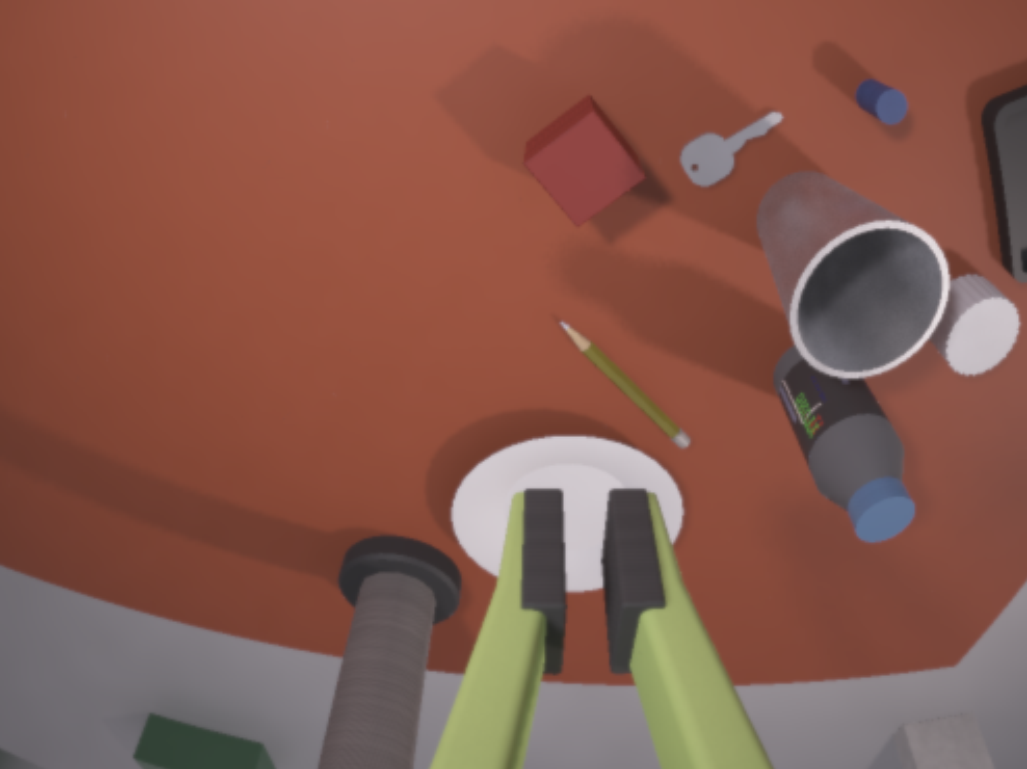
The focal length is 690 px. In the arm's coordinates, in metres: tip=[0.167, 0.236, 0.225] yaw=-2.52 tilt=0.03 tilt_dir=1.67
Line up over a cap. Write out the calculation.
Cap: pixel (882, 100)
Where the gripper would land: (567, 204)
Offset right in the image ≈ 0.144 m
Offset up in the image ≈ 0.053 m
Image right, in the arm's axes = (cos(yaw), sin(yaw)) = (cos(-2.52), sin(-2.52)) = (-0.813, -0.582)
Image up, in the arm's axes = (-sin(yaw), cos(yaw)) = (0.582, -0.813)
Move = offset right · image right + offset up · image up = 0.144 · (-0.813, -0.582) + 0.053 · (0.582, -0.813) = (-0.086, -0.127) m
Goal = tip + move = (0.167, 0.236) + (-0.086, -0.127) = (0.081, 0.109) m
Distance to move = √((-0.086)² + (-0.127)²) = 0.153 m
Lined up to begin with (within 0.02 m)? 0.153 ≥ 0.02, so no
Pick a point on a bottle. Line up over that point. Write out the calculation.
Bottle: pixel (847, 445)
Where the gripper would land: (567, 204)
Offset right in the image ≈ 0.134 m
Offset up in the image ≈ -0.095 m
Image right, in the arm's axes = (cos(yaw), sin(yaw)) = (cos(-2.52), sin(-2.52)) = (-0.813, -0.582)
Image up, in the arm's axes = (-sin(yaw), cos(yaw)) = (0.582, -0.813)
Move = offset right · image right + offset up · image up = 0.134 · (-0.813, -0.582) + (-0.095) · (0.582, -0.813) = (-0.164, -0.001) m
Goal = tip + move = (0.167, 0.236) + (-0.164, -0.001) = (0.003, 0.235) m
Distance to move = √((-0.164)² + (-0.001)²) = 0.164 m
Lined up to begin with (within 0.02 m)? 0.164 ≥ 0.02, so no
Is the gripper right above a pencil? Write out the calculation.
Pencil: pixel (628, 387)
Where the gripper would land: (567, 204)
Offset right in the image ≈ 0.039 m
Offset up in the image ≈ -0.118 m
Image right, in the arm's axes = (cos(yaw), sin(yaw)) = (cos(-2.52), sin(-2.52)) = (-0.813, -0.582)
Image up, in the arm's axes = (-sin(yaw), cos(yaw)) = (0.582, -0.813)
Move = offset right · image right + offset up · image up = 0.039 · (-0.813, -0.582) + (-0.118) · (0.582, -0.813) = (-0.100, 0.073) m
Goal = tip + move = (0.167, 0.236) + (-0.100, 0.073) = (0.067, 0.309) m
Distance to move = √((-0.100)² + 0.073²) = 0.124 m
Lined up (within 0.02 m)? 0.124 ≥ 0.02, so no
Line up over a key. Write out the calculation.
Key: pixel (720, 150)
Where the gripper would land: (567, 204)
Offset right in the image ≈ 0.074 m
Offset up in the image ≈ 0.017 m
Image right, in the arm's axes = (cos(yaw), sin(yaw)) = (cos(-2.52), sin(-2.52)) = (-0.813, -0.582)
Image up, in the arm's axes = (-sin(yaw), cos(yaw)) = (0.582, -0.813)
Move = offset right · image right + offset up · image up = 0.074 · (-0.813, -0.582) + 0.017 · (0.582, -0.813) = (-0.050, -0.057) m
Goal = tip + move = (0.167, 0.236) + (-0.050, -0.057) = (0.117, 0.179) m
Distance to move = √((-0.050)² + (-0.057)²) = 0.076 m
Lined up to begin with (within 0.02 m)? 0.076 ≥ 0.02, so no
